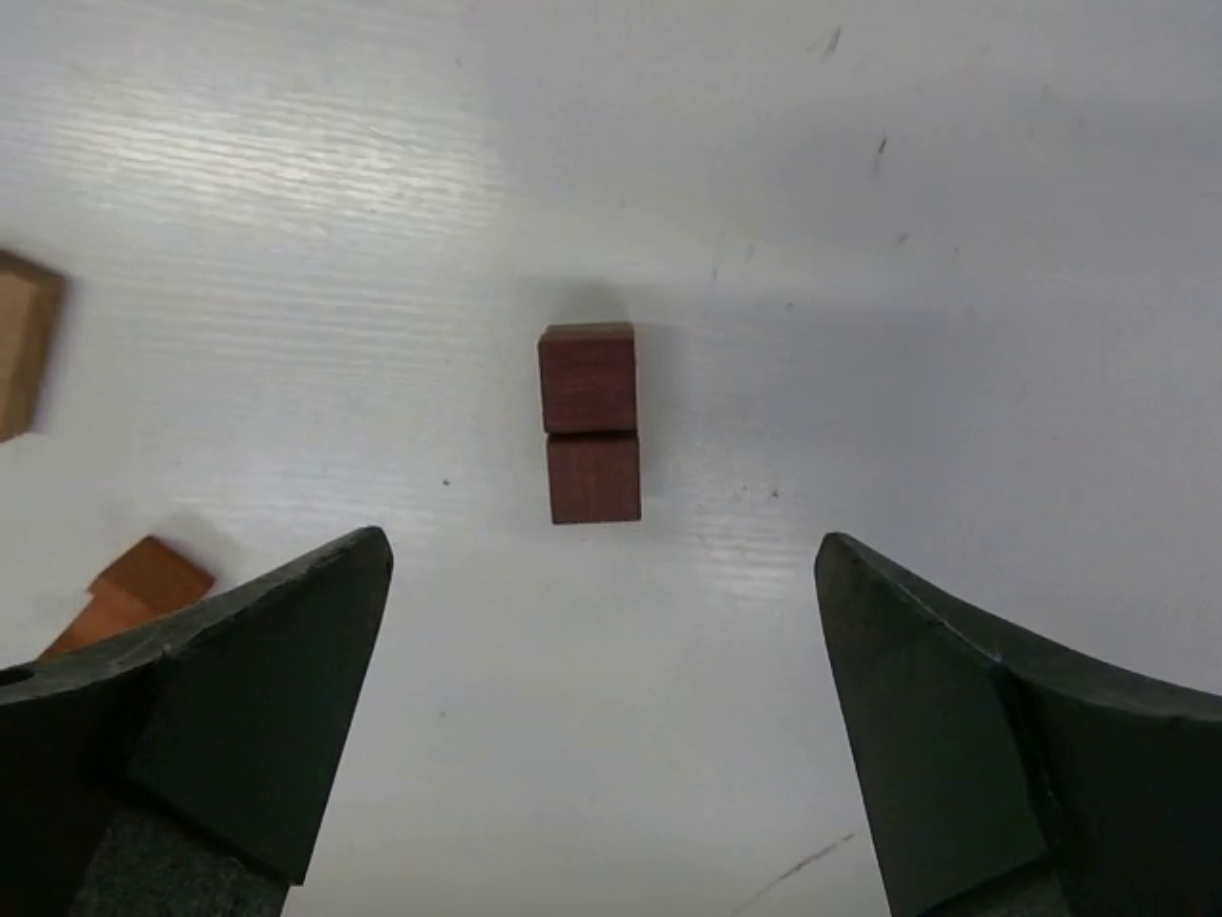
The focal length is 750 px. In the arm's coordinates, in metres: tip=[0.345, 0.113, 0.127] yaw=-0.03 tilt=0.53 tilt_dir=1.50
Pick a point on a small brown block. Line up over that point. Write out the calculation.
Small brown block: pixel (587, 362)
Where the gripper would land: (605, 414)
Error right in the image ~ -0.006 m
Error up in the image ~ 0.017 m
Image right, in the arm's axes = (cos(yaw), sin(yaw)) = (cos(-0.03), sin(-0.03)) = (1.000, -0.030)
Image up, in the arm's axes = (-sin(yaw), cos(yaw)) = (0.030, 1.000)
Move = error right * image right + error up * image up = -0.006 * (1.000, -0.030) + 0.017 * (0.030, 1.000) = (-0.005, 0.017) m
Goal = tip + move = (0.345, 0.113) + (-0.005, 0.017) = (0.340, 0.130) m
Length of the move = sqrt((-0.005)**2 + 0.017**2) = 0.018 m
Already lined up (within 0.02 m)? 0.018 < 0.02, so yes
